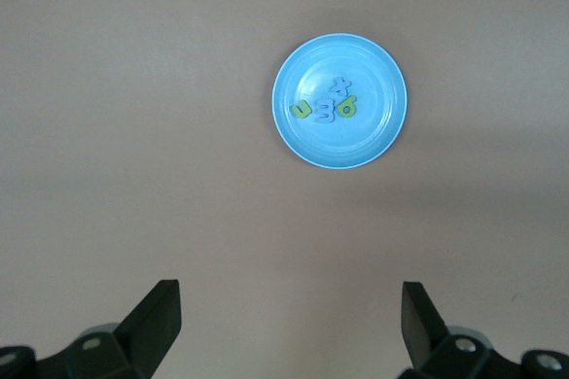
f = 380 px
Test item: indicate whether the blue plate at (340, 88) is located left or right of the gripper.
Right
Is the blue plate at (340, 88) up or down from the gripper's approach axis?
Up
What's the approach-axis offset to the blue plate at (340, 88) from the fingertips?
Roughly 16.6 in
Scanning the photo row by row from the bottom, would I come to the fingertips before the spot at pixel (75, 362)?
No
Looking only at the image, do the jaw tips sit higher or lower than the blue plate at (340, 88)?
Lower
